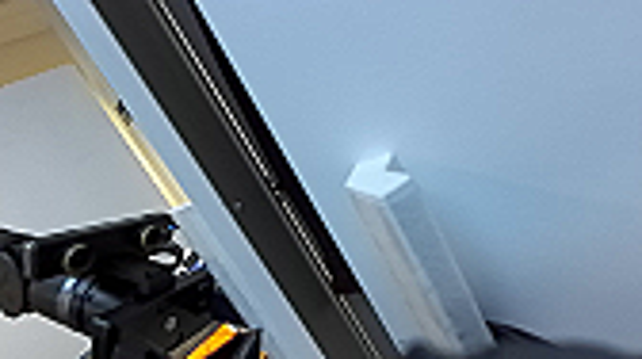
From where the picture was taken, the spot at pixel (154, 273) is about 23.5 centimeters away.
